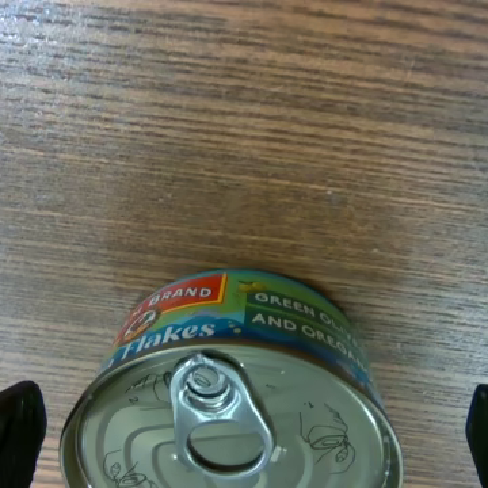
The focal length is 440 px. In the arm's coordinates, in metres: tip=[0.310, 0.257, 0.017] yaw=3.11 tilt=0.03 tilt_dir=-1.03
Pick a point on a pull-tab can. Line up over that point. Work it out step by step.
Pull-tab can: pixel (228, 401)
Where the gripper would land: (255, 404)
Error right in the picture ≈ -0.005 m
Error up in the picture ≈ 0.005 m
Picture right, in the arm's axes = (cos(yaw), sin(yaw)) = (cos(3.11), sin(3.11)) = (-1.000, 0.032)
Picture up, in the arm's axes = (-sin(yaw), cos(yaw)) = (-0.032, -1.000)
Move = error right * picture right + error up * picture up = -0.005 * (-1.000, 0.032) + 0.005 * (-0.032, -1.000) = (0.005, -0.005) m
Target = tip + move = (0.310, 0.257) + (0.005, -0.005) = (0.315, 0.252) m
Length of the move = sqrt(0.005^2 + (-0.005)^2) = 0.007 m
Already lined up (within 0.02 m)? 0.007 < 0.02, so yes
